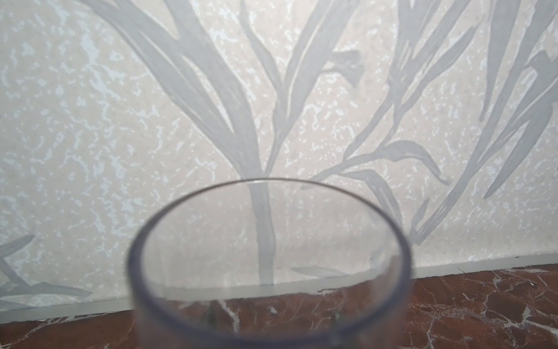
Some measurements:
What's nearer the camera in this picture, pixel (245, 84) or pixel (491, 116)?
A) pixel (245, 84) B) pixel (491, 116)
A)

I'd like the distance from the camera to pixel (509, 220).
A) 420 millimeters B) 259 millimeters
A)

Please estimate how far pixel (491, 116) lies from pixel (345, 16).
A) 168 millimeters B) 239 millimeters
B)

